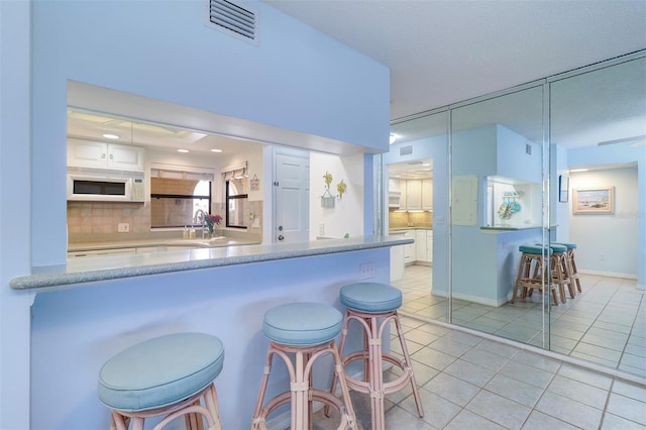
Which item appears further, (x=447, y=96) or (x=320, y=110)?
(x=447, y=96)

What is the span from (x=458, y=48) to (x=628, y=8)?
89cm

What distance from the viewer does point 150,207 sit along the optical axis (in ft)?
14.4

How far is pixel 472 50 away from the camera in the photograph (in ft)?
6.84

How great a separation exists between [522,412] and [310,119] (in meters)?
2.31

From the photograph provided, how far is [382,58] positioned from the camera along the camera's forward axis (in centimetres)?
219

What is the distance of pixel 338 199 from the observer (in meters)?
3.03

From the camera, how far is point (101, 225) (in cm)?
398

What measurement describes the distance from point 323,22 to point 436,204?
117 inches

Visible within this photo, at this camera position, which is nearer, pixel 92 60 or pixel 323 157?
pixel 92 60

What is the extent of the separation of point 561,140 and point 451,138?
1.03 m

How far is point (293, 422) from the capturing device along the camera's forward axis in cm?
121

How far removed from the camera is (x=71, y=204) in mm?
3785

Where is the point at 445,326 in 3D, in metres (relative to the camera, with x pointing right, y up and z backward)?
(1.40, -1.27, -3.23)

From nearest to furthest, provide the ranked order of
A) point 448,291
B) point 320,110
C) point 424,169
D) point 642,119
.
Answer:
point 320,110, point 642,119, point 448,291, point 424,169

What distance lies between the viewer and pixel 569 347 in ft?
8.48

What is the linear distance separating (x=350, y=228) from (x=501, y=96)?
210cm

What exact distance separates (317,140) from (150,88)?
1.04 meters

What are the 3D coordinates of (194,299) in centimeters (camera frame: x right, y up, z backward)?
(-62, -41, -137)

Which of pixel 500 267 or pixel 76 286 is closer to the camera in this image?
pixel 76 286

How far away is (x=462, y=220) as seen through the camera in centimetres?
371

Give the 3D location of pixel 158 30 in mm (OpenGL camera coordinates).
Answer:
(-724, 814, -1250)

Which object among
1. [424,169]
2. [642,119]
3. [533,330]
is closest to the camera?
[642,119]
